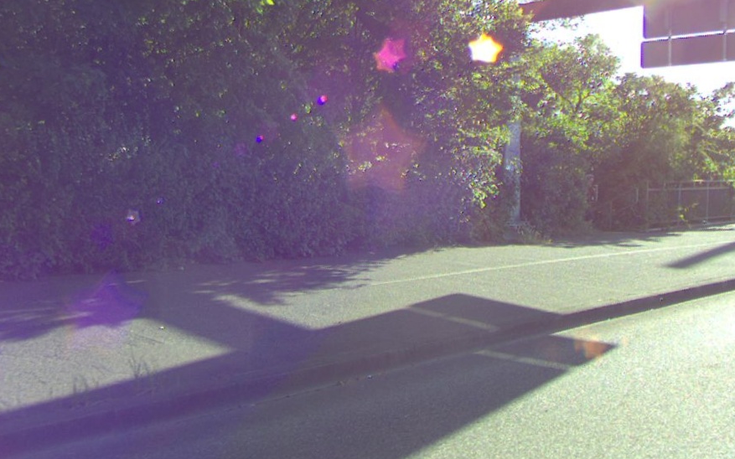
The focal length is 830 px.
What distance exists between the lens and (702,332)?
9.02m

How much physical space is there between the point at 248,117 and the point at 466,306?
5.53 meters

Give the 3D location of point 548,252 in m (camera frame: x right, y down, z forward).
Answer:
(2.78, 0.33, 14.27)

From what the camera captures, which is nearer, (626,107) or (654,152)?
(654,152)

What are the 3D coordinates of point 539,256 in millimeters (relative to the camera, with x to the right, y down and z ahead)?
(2513, 373, 13577)

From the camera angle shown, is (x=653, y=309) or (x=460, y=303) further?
(x=653, y=309)

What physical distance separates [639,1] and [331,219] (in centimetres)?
769

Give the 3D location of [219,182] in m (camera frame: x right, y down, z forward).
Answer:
(-1.99, -0.60, 11.13)

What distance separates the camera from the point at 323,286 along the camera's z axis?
9.48 meters

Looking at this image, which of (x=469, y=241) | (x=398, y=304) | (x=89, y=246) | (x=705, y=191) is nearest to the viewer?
(x=398, y=304)

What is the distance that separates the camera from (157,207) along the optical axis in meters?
10.1

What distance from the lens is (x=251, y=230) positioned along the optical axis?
11545 millimetres

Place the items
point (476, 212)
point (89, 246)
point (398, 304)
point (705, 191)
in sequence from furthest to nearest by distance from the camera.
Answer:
point (705, 191), point (476, 212), point (89, 246), point (398, 304)

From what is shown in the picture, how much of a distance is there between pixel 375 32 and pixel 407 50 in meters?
1.00

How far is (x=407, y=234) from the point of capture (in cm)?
1429

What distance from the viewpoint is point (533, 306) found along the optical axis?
9.14m

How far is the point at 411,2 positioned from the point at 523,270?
494cm

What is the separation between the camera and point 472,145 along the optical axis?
1614 cm

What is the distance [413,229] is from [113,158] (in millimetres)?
6090

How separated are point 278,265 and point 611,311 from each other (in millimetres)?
3890

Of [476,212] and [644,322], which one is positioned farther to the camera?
[476,212]

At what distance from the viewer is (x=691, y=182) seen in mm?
25521

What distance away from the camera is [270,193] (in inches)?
460
